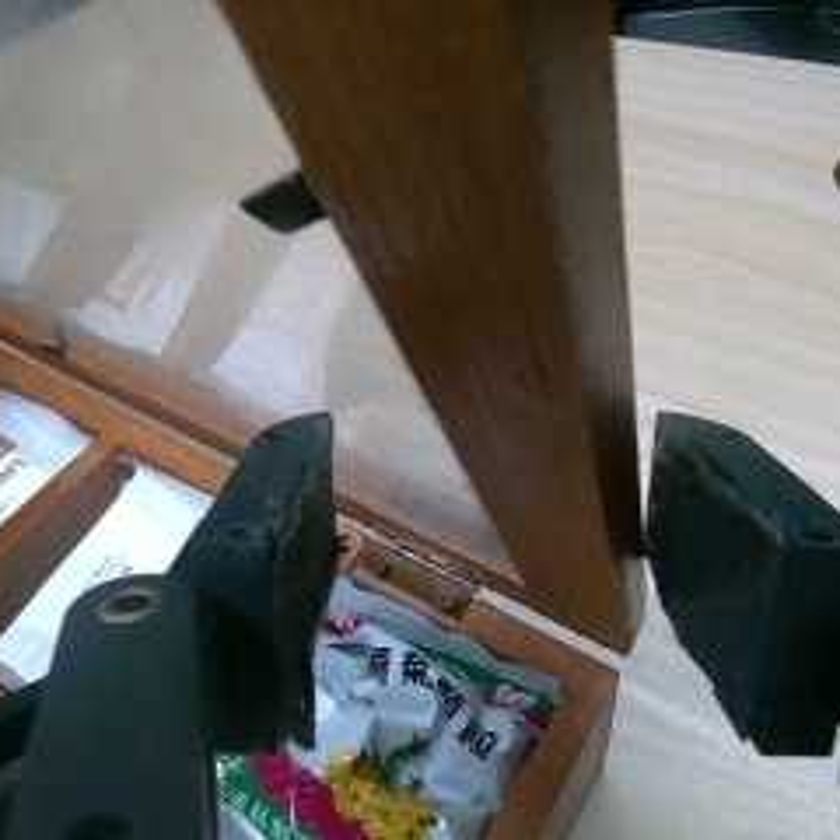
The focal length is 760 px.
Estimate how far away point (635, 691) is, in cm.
18.2
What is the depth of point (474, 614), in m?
0.14
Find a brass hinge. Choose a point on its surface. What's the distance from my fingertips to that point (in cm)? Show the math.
Where the fingertips would meet: pixel (485, 463), depth ≈ 11.2 cm
Brass hinge: pixel (404, 572), depth ≈ 15.1 cm
Forward = object depth − fingertip depth = 15.1 − 11.2 = 3.9 cm
Right of the fingertips ≈ -1.3 cm
Down from the fingertips ≈ 2.4 cm
Distance = √(forward² + right² + down²) = √(3.9² + (-1.3)² + 2.4²) = 4.8 cm
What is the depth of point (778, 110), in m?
0.34
